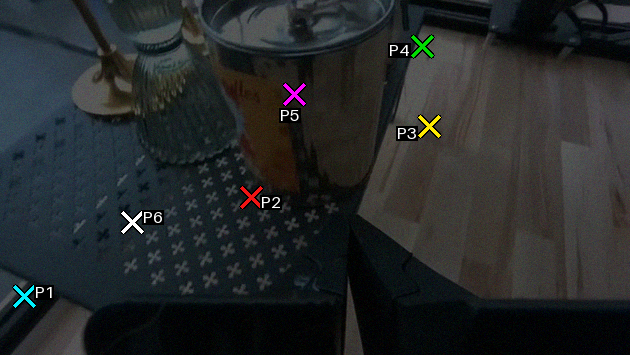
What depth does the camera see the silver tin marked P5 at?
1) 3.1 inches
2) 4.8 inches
2
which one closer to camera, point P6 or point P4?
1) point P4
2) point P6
2
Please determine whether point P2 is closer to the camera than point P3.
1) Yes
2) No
1
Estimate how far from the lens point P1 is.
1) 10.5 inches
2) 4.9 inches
1
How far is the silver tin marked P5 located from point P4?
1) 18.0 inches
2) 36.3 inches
1
